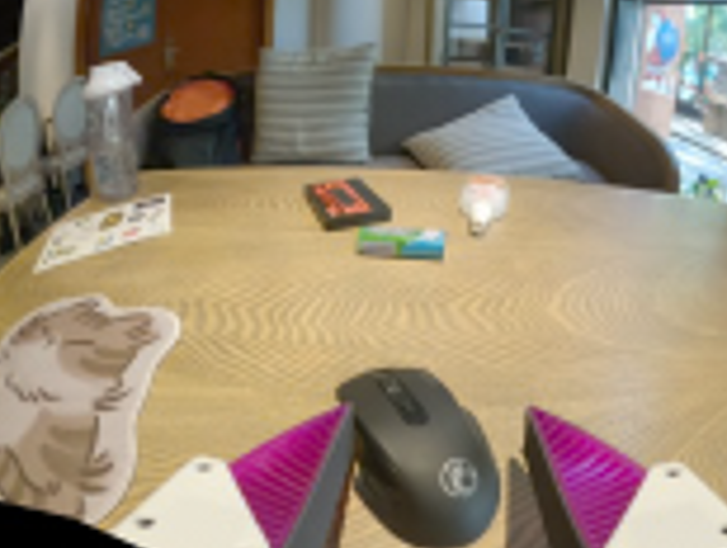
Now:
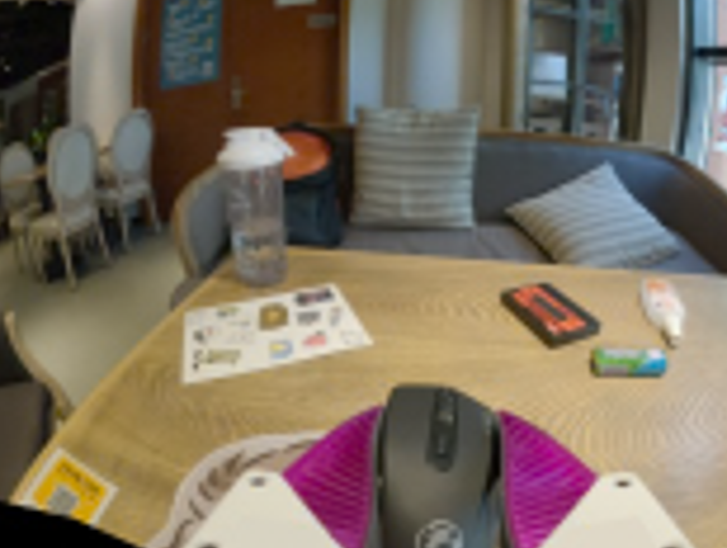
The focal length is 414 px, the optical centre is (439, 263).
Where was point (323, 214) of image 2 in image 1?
[220, 153]
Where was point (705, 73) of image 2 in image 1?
[633, 12]
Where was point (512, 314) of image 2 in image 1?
[307, 204]
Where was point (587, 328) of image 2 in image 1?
[374, 213]
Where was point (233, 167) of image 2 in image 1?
[90, 96]
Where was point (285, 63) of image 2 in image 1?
[215, 21]
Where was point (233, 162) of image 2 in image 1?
[90, 92]
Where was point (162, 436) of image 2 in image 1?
[9, 310]
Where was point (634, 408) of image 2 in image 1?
[387, 284]
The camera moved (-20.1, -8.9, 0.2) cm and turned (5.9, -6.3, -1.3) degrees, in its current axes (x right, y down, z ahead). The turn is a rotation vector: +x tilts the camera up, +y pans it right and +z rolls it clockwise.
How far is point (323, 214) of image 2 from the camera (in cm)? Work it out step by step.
Same point in image 1: (220, 153)
Lens distortion: too large to triangulate
Estimated depth ~ 130.1 cm
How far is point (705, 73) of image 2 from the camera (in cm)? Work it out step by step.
Same point in image 1: (633, 12)
Lens distortion: too large to triangulate
Estimated depth ~ 171.5 cm
